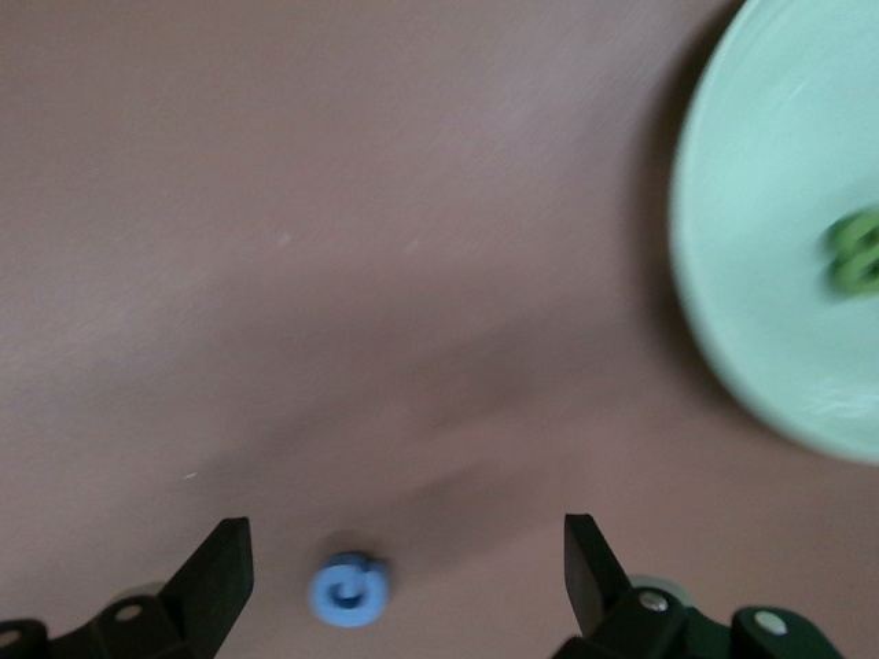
Question: Sideways distance, fingertips to the mint green plate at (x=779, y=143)? Roughly is fine.
Answer: Right by 14 cm.

Question: would 9 cm of forward travel leave the gripper short of the mint green plate
Answer: Nope.

Question: Operator here: in the gripper camera, should I jog up or down to aim at the mint green plate?
Answer: Up.

